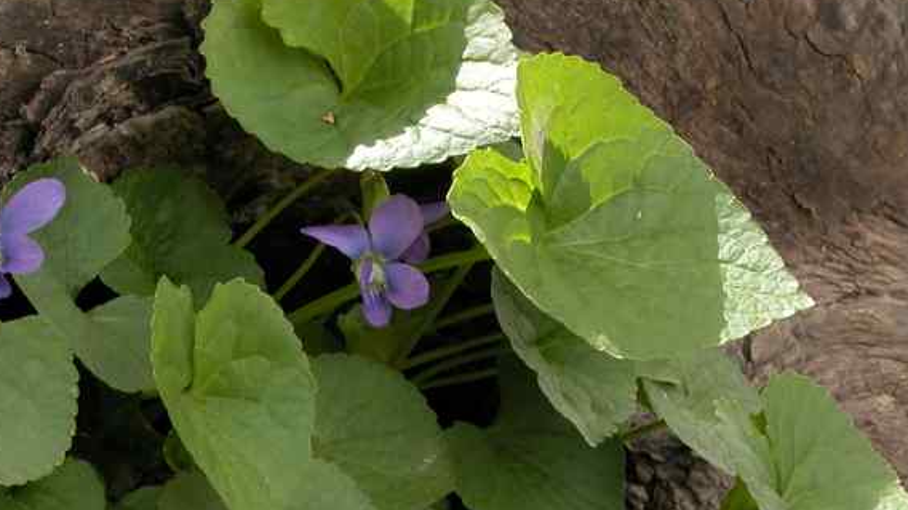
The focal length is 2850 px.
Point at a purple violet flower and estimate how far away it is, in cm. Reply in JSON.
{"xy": [386, 256], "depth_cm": 49.1}
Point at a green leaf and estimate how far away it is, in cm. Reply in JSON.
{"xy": [617, 221], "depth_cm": 47.4}
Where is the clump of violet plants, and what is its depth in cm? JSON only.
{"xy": [371, 358], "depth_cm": 51.1}
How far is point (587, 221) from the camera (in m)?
0.473
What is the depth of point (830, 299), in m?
0.578
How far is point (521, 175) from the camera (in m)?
0.473
